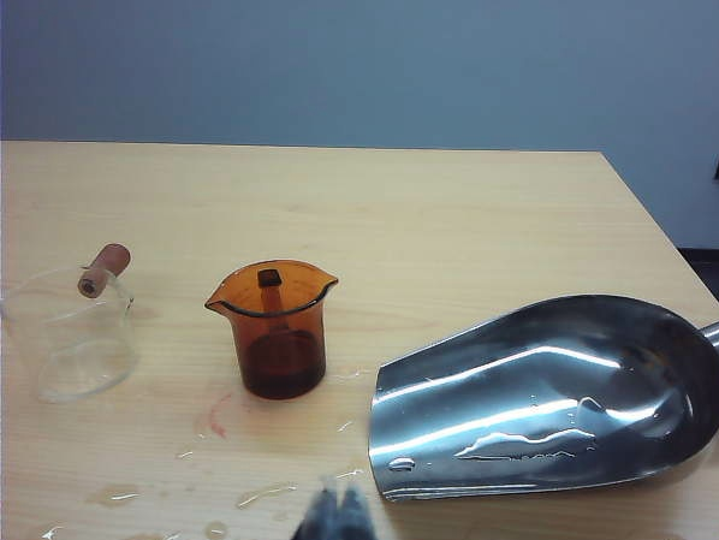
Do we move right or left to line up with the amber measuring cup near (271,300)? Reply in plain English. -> Left, that's it.
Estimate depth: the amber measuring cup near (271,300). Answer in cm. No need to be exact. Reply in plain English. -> Its depth is about 32 cm.
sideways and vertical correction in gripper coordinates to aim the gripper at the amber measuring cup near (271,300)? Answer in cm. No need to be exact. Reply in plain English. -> The gripper should go 7 cm to the left and 9 cm down.
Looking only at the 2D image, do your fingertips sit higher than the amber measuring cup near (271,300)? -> No.
